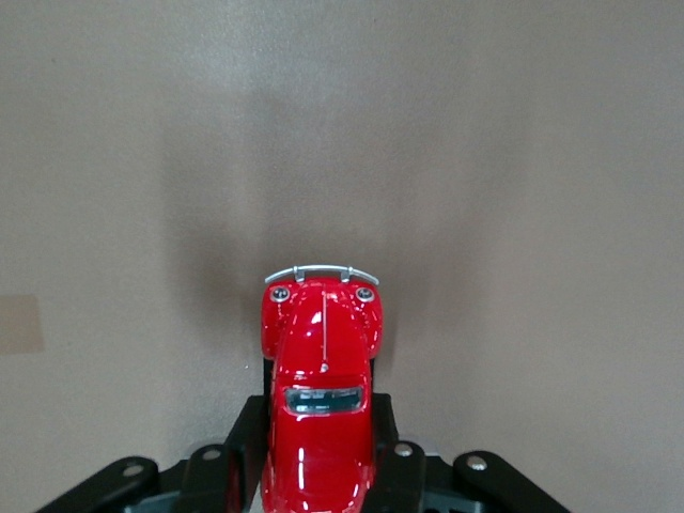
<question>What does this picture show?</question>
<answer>A shiny red toy car is held between the black jaws of a gripper above a plain greyish surface.</answer>
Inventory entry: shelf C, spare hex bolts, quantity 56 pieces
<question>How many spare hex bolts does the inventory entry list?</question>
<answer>The entry lists 56 pieces.</answer>
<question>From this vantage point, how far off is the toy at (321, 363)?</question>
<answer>13.5 centimeters</answer>
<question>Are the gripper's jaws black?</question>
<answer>Yes, the gripper's jaws are black.</answer>
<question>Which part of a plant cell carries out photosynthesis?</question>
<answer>The chloroplast</answer>
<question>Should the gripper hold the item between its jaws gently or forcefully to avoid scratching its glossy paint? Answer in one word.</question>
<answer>Gently</answer>
